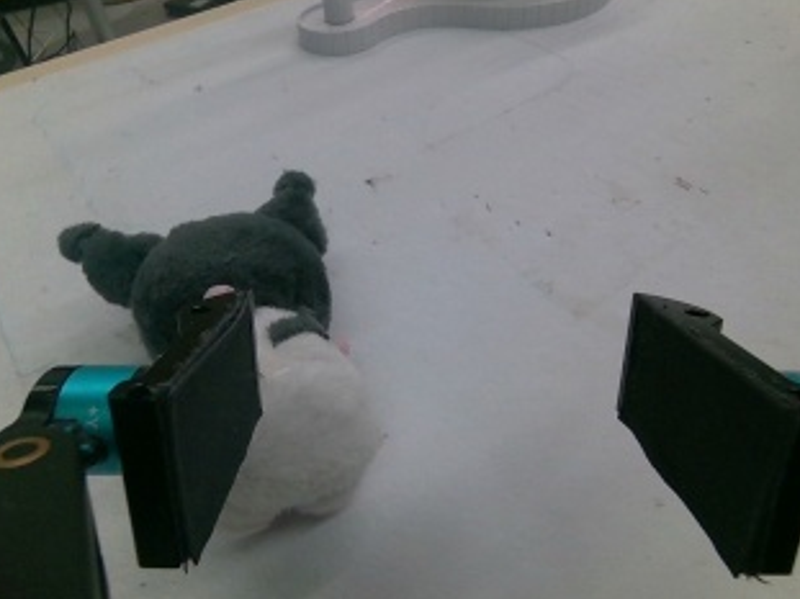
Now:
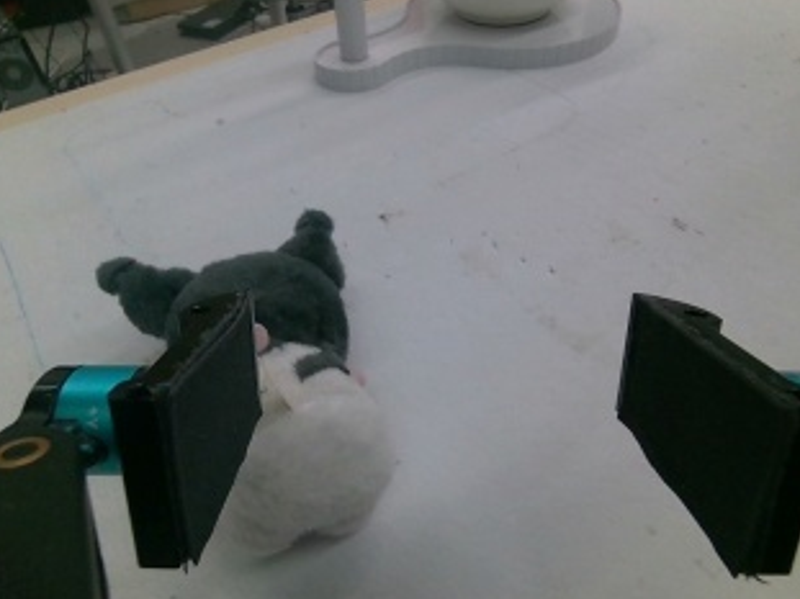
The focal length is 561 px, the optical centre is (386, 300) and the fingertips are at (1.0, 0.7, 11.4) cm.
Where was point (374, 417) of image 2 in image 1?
[357, 387]
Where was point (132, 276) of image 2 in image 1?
[96, 242]
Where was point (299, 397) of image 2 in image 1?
[272, 363]
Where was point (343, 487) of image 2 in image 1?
[321, 460]
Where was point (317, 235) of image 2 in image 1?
[298, 197]
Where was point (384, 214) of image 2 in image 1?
[371, 179]
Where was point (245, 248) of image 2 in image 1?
[220, 211]
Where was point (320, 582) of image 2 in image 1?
[302, 564]
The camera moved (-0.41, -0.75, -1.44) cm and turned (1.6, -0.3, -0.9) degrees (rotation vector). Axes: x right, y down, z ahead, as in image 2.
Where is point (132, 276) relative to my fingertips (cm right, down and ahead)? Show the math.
Same point in image 1: (96, 242)
Lens distortion: small
Without the rotation = (96, 242) rotated by (-1.6, 0.3, 0.9) degrees = (101, 253)
Shift in x = 101 - 132 = -31 px
Pixels from centre = 101 - 386 = -285 px
Depth = (focal length * move right - pixels from centre * move ahead) / shift = (561 * (-0.41) - (-285) * (-1.44)) / (-31) = (-230.01 - 410.4) / (-31) = -640.41 / (-31) = 20.7 cm
Right of the camera = (x - centre x) * depth / focal length = (132 - 386) * 20.7 / 561 = -9.4 cm
Down from the camera = (y - centre y) * depth / focal length = (276 - 300) * 20.7 / 561 = -0.9 cm
Offset = (right, down, depth) - fingertips = (-9.4, -0.9, 20.7) - (1.0, 0.7, 11.4) = (-10.4, -1.6, 9.3) cm
Between the fingers? no
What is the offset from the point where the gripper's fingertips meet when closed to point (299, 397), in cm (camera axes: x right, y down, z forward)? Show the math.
Same point in image 1: (272, 363)
Lens distortion: small
Without the rotation = (272, 363) rotated by (-1.6, 0.3, 0.9) degrees = (274, 377)
Shift in x = 274 - 299 = -25 px
Pixels from centre = 274 - 386 = -112 px
Depth = (focal length * move right - pixels from centre * move ahead) / shift = (561 * (-0.41) - (-112) * (-1.44)) / (-25) = (-230.01 - 161.28) / (-25) = -391.29 / (-25) = 15.7 cm
Right of the camera = (x - centre x) * depth / focal length = (299 - 386) * 15.7 / 561 = -2.4 cm
Down from the camera = (y - centre y) * depth / focal length = (397 - 300) * 15.7 / 561 = 2.7 cm
Offset = (right, down, depth) - fingertips = (-2.4, 2.7, 15.7) - (1.0, 0.7, 11.4) = (-3.4, 2.0, 4.3) cm
Between the fingers? no
